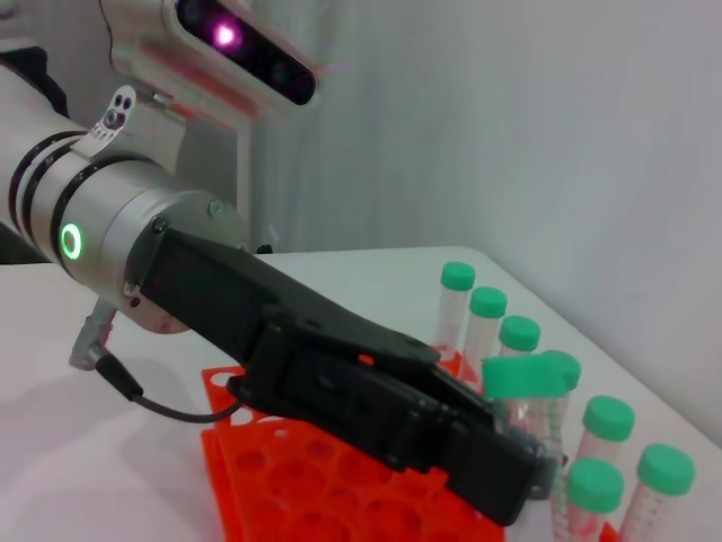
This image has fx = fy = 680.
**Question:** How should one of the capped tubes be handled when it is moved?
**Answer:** It should be held upright and gripped gently around its body, with the cap kept securely closed.

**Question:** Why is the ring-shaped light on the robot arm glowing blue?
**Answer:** The ring-shaped light is green, not blue.

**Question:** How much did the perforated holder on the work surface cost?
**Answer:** The photo cannot show its price.

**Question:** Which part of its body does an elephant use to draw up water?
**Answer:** An elephant uses its trunk to draw up water.

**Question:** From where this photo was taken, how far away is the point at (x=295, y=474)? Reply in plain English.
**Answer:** The scene depth at the point at (x=295, y=474) is 35.3 cm.

